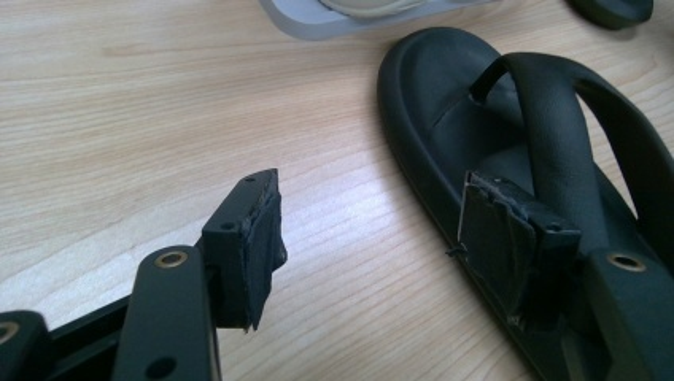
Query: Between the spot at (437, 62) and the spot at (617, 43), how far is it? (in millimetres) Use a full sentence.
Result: The estimated distance from the spot at (437, 62) to the spot at (617, 43) is 234 millimeters.
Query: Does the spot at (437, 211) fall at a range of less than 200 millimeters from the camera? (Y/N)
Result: Y
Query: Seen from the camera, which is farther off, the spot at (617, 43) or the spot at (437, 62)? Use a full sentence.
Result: Of the spot at (617, 43) and the spot at (437, 62), the more distant from the viewpoint is the spot at (617, 43).
